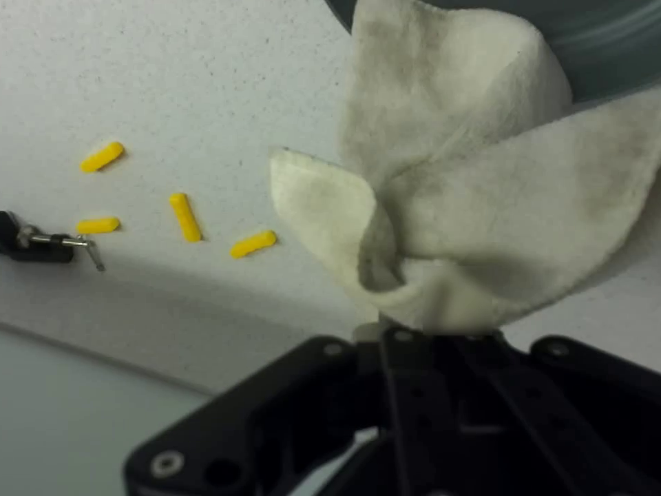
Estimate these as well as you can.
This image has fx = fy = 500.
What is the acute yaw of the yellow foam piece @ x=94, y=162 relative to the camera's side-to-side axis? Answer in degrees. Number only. 30
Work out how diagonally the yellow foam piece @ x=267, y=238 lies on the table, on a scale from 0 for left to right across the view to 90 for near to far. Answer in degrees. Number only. 34
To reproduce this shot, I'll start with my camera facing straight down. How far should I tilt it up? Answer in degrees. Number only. 43
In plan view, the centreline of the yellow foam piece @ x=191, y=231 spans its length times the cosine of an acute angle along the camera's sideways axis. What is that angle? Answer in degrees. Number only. 76
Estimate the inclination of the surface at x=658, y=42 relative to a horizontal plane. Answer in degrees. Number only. 8
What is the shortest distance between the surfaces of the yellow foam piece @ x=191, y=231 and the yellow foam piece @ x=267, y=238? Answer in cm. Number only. 3
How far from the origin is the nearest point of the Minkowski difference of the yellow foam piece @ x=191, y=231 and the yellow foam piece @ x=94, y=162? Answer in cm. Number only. 6
